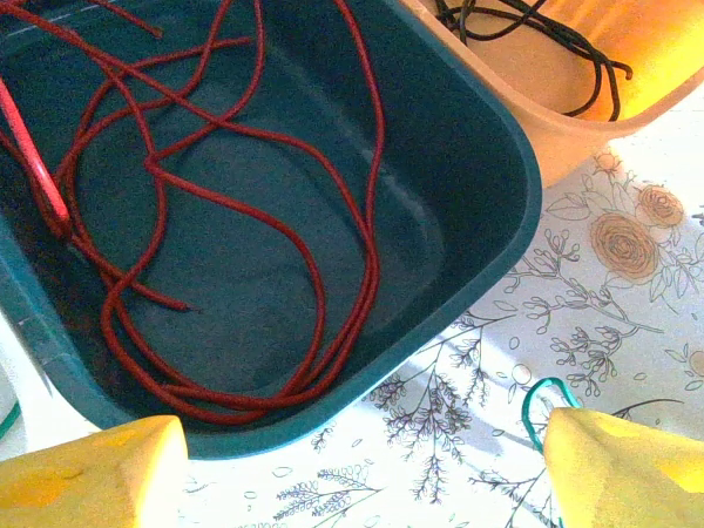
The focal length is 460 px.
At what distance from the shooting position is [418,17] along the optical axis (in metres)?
0.179

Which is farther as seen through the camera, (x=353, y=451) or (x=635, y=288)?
(x=635, y=288)

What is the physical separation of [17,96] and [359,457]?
0.214m

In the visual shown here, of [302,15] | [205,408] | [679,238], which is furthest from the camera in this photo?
[679,238]

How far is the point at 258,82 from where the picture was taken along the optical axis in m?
0.231

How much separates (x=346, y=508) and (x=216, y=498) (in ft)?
0.151

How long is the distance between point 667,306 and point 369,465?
16.8cm

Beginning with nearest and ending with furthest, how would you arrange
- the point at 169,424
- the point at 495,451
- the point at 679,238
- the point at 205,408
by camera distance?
the point at 169,424 < the point at 205,408 < the point at 495,451 < the point at 679,238

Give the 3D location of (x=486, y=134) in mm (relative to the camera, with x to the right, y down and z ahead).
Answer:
(50, -48, 170)

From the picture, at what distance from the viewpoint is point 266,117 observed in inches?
8.80

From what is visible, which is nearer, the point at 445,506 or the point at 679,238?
the point at 445,506

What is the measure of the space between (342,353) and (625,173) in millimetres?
197

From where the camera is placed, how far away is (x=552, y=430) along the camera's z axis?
0.291ft

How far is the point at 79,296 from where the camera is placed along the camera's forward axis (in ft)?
0.558

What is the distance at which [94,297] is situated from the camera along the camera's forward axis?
17.4cm

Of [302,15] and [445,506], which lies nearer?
[445,506]

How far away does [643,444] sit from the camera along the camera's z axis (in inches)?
2.86

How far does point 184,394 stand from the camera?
0.529ft

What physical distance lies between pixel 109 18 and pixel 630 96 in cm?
28.0

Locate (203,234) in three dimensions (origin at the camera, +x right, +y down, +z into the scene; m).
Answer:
(-0.063, -0.013, 0.194)

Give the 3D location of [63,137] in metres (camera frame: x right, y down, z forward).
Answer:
(-0.127, -0.055, 0.201)

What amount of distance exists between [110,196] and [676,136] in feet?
1.035

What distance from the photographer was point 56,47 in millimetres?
213
